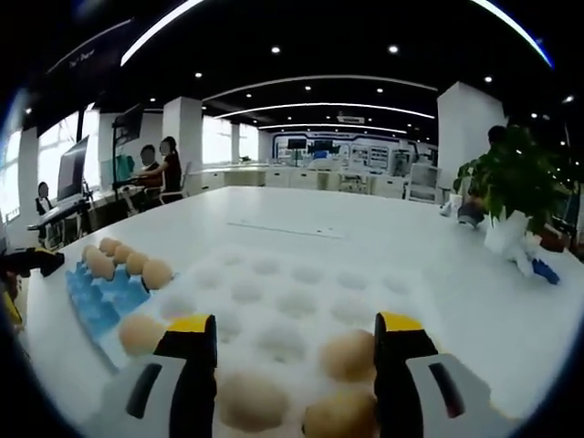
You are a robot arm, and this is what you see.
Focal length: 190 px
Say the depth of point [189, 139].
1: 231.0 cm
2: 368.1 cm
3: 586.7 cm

2

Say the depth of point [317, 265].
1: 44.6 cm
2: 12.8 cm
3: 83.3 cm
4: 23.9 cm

4

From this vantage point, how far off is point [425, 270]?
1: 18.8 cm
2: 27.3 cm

2

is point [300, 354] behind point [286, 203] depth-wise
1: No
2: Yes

1

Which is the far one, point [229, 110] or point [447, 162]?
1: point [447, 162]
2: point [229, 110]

2

